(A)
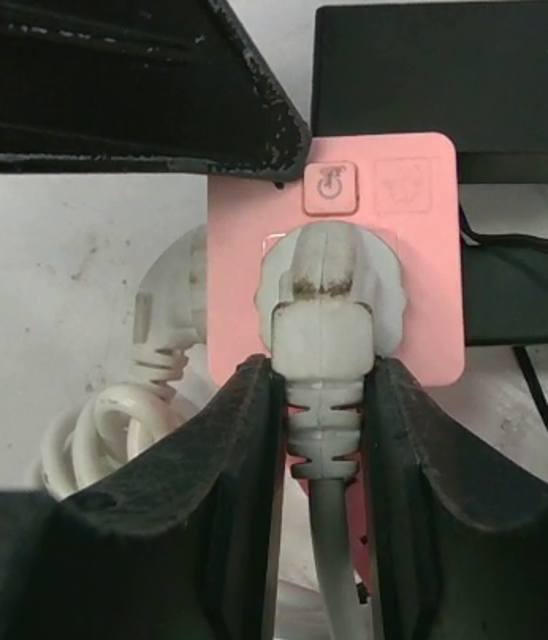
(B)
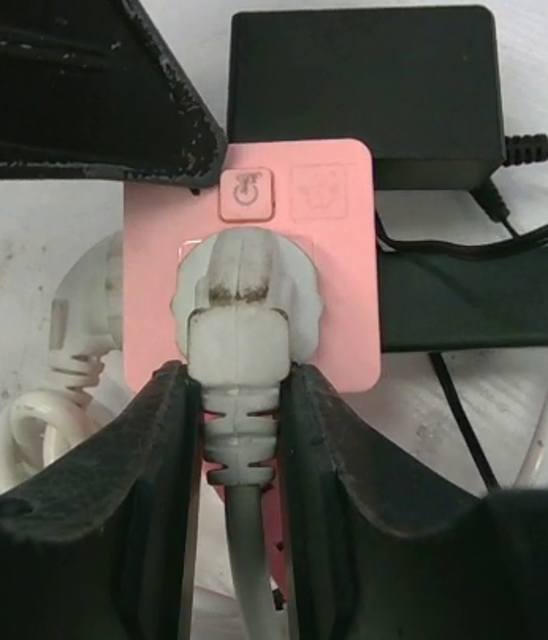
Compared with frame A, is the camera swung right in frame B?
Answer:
yes
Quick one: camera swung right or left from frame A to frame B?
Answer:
right
